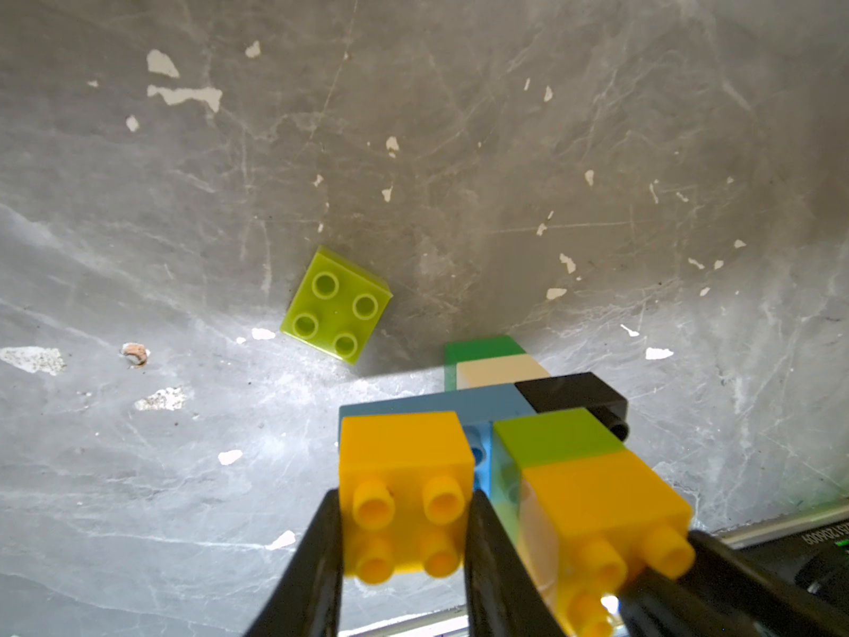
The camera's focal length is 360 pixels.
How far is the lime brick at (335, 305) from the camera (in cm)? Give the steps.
Physical size: about 3.1 cm
Edges: (299, 287), (375, 325)
Size in the image = sqrt((375 - 299)^2 + (325 - 287)^2) = 85 px
Depth = focal length * physical size / size in the image = 360 * 3.1 / 85 = 13.1 cm
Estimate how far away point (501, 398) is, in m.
0.120
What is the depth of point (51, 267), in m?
0.132
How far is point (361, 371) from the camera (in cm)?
16.3
